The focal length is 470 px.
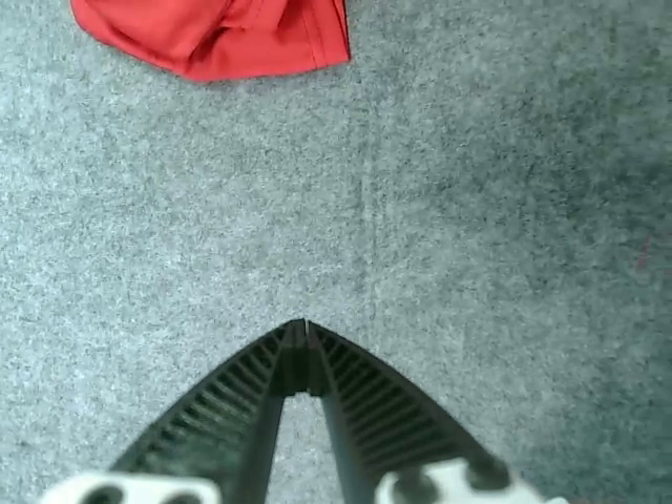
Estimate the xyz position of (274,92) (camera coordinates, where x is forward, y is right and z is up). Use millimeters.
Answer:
(252, -31, 85)

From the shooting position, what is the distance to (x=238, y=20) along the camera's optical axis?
0.232 meters

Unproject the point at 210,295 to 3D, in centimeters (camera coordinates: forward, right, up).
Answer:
(26.7, -6.9, -2.4)

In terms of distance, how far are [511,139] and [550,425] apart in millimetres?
137

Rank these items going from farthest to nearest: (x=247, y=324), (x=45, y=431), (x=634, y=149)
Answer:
(x=45, y=431) → (x=247, y=324) → (x=634, y=149)

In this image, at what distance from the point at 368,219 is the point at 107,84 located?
172 mm

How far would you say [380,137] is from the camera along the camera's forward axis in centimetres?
24.0

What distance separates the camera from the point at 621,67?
21.4cm

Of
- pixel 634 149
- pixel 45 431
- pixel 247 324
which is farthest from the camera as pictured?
pixel 45 431

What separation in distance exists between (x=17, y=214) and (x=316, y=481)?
0.242 meters

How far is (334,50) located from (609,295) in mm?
176

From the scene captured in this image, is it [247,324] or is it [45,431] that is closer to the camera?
[247,324]

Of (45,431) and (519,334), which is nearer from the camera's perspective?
(519,334)

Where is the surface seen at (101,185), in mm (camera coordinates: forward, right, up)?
(281, -137, 40)

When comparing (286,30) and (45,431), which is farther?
(45,431)

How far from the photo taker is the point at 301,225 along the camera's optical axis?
0.828 ft

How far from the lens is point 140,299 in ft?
0.913

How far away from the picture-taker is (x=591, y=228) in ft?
0.722

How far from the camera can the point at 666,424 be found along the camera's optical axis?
21.3 cm

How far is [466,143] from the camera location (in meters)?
0.231

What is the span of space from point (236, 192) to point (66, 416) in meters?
0.178

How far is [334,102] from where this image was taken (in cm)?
24.5

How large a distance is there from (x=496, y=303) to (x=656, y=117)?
109mm
